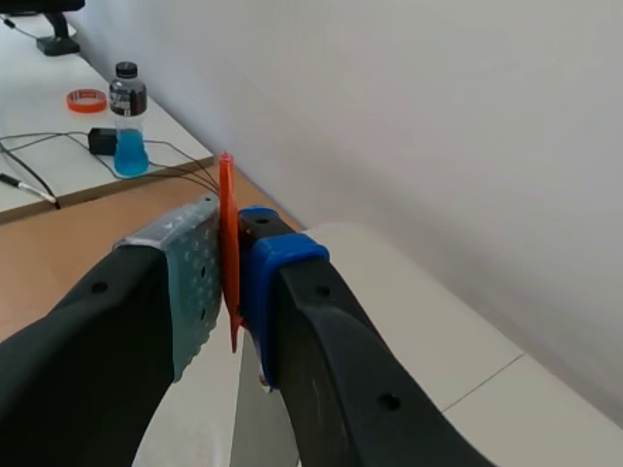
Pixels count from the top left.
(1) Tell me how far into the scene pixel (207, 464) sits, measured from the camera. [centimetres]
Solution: 45.1 centimetres.
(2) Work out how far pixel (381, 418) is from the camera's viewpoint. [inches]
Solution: 2.6 inches.
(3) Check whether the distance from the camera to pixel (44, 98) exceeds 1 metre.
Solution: Yes.
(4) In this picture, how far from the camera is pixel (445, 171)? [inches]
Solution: 30.3 inches.
